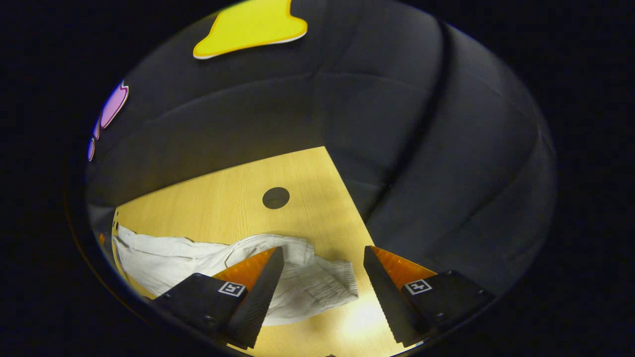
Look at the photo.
1. Which would the camera see as farther away: pixel (x=340, y=89) or pixel (x=361, y=210)?
Pixel (x=361, y=210)
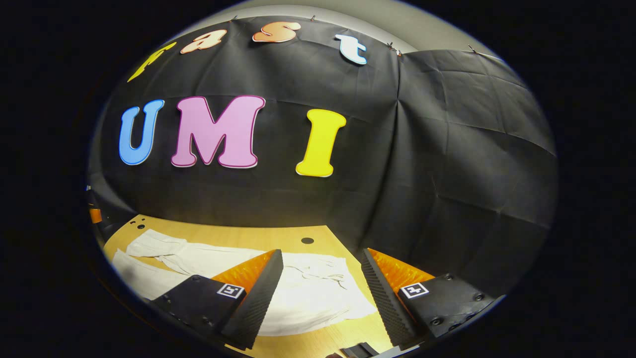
2. Which would the camera see as farther away: pixel (x=331, y=276) or pixel (x=278, y=218)?
Pixel (x=278, y=218)
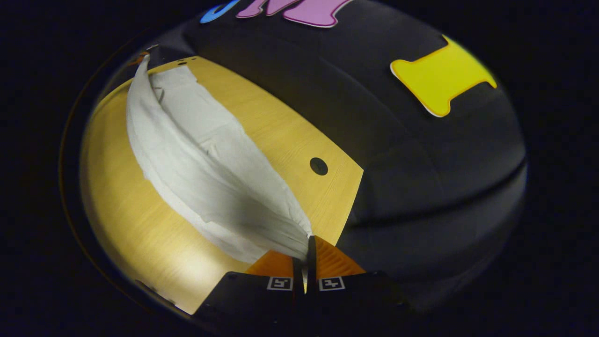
3. Which would the camera see as farther away: pixel (x=365, y=113) or pixel (x=175, y=189)?
Pixel (x=365, y=113)
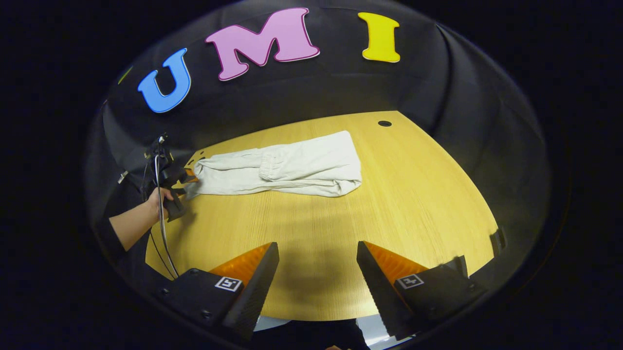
4. Which would the camera see as farther away: pixel (x=381, y=107) or pixel (x=417, y=205)?
Pixel (x=381, y=107)
